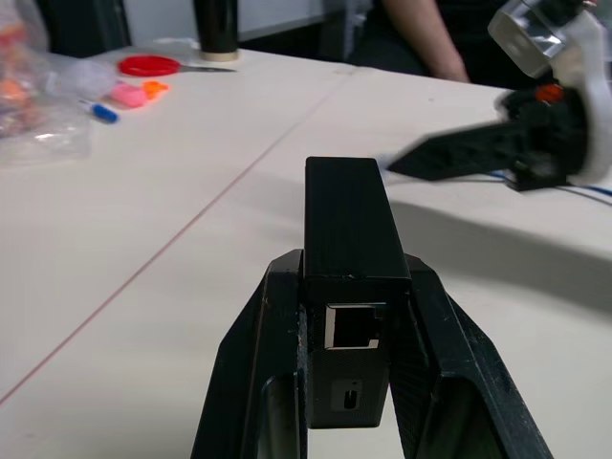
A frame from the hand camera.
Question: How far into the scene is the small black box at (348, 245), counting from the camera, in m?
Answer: 0.076 m

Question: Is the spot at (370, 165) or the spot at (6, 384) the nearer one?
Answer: the spot at (370, 165)

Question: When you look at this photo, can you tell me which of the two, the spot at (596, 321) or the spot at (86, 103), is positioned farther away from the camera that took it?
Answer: the spot at (86, 103)

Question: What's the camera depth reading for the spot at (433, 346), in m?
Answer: 0.061 m

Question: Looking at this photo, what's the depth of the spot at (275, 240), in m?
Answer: 0.239 m

